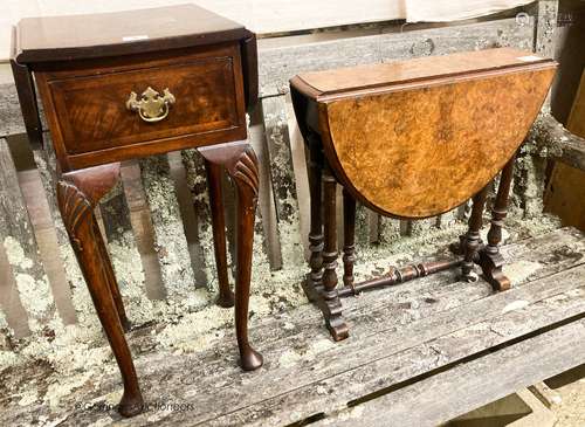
Estimate the distance from the camera to the mahogany side table located at (144, 117). Reply in plain English.
Answer:
Estimated at 3.8 feet.
At what distance from the camera does the table drawer appear? Reply in plain English.
Answer:
3.8 feet or so.
From the viewpoint of this shot, is the point at (362, 6) under 2.7 feet away? Return a boolean.
Answer:
false
I want to know how far the mahogany side table located at (144, 117) is from the table drawer located at (167, 81). Reply in plain English.
Answer:
Roughly 0.2 feet in a straight line.
Can you tell how far the point at (493, 87) is from the camera? Reply in plain English.
Answer:
Estimated at 4.5 feet.
Determine whether the point at (4, 8) is located at a distance greater than 7 feet from the camera. Return a boolean.
Answer:
false
What is the distance between the camera and the point at (23, 249)? Reply in plain English.
Answer:
4.7 feet or so.
What is the Euclidean distance between the point at (493, 87) and the point at (4, 8)? Reply in plain English.
Answer:
2.9 feet
